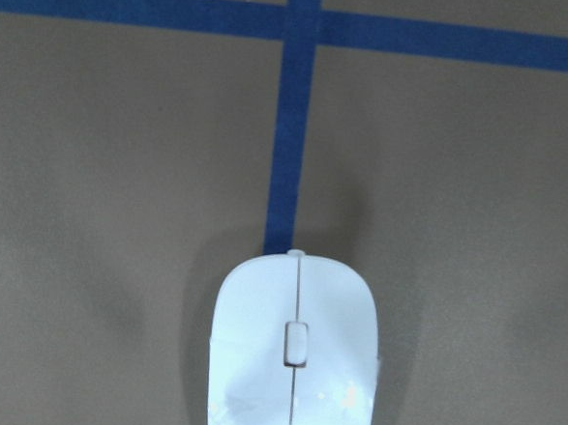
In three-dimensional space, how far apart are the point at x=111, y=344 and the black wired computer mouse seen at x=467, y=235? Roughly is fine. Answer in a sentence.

I don't see the black wired computer mouse anywhere in the frame.

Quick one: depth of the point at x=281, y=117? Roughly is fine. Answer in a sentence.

That's 144 millimeters.

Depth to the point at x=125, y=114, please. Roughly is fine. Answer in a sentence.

It's 143 millimeters away.

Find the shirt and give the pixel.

I don't see any shirt in this image.

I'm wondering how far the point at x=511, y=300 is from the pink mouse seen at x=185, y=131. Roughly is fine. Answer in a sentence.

There isn't a pink mouse in this view.

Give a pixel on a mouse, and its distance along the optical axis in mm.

x=293, y=359, 147 millimeters

